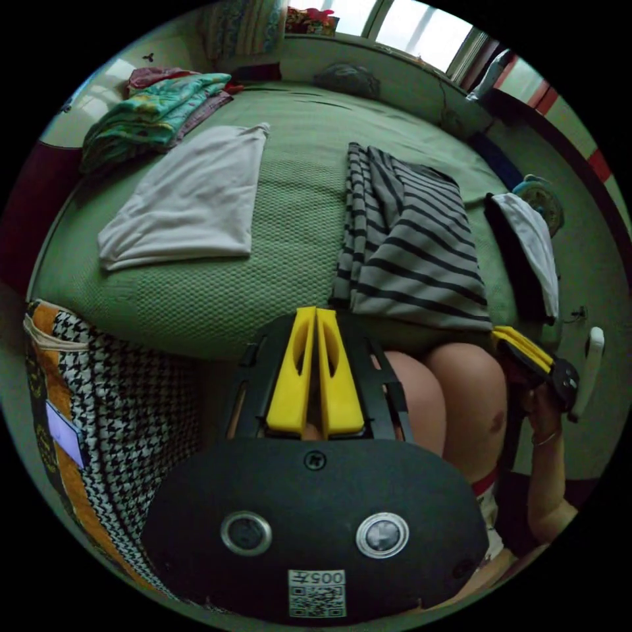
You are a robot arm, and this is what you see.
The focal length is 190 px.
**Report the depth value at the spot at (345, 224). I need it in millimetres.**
312 mm.

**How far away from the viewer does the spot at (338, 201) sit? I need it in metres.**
0.322 m.

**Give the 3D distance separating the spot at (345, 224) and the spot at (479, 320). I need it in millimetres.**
337 mm.

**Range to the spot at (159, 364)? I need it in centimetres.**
40.8 cm.

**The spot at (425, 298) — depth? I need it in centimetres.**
29.5 cm.

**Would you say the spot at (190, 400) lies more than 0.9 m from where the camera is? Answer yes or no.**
No.

